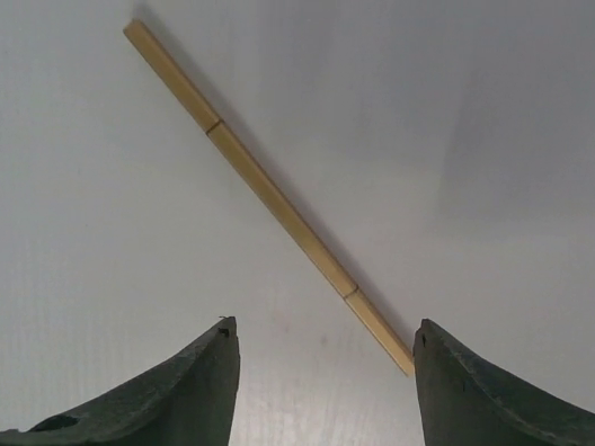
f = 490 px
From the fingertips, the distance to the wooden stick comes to 9.8 cm.
